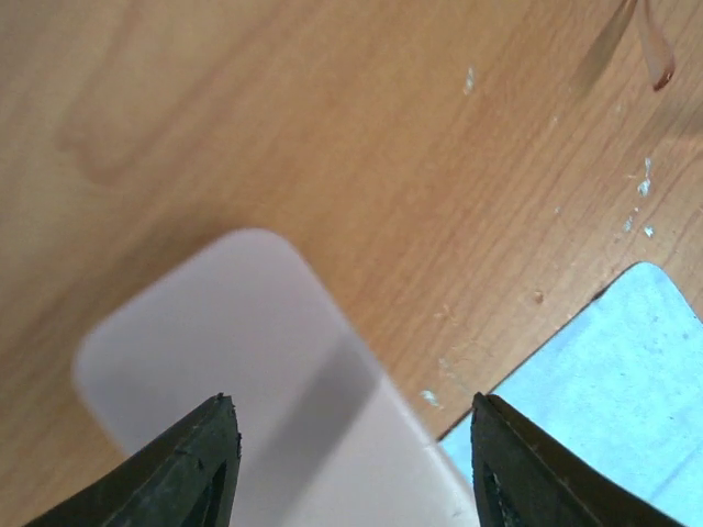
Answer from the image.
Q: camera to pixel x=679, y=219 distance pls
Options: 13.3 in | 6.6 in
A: 6.6 in
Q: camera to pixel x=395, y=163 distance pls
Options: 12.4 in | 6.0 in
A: 6.0 in
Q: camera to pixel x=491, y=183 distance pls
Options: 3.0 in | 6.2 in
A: 6.2 in
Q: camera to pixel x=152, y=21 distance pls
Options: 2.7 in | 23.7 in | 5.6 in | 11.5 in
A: 5.6 in
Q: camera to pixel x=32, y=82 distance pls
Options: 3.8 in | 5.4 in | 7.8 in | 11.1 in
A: 5.4 in
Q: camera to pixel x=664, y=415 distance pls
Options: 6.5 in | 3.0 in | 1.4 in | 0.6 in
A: 6.5 in
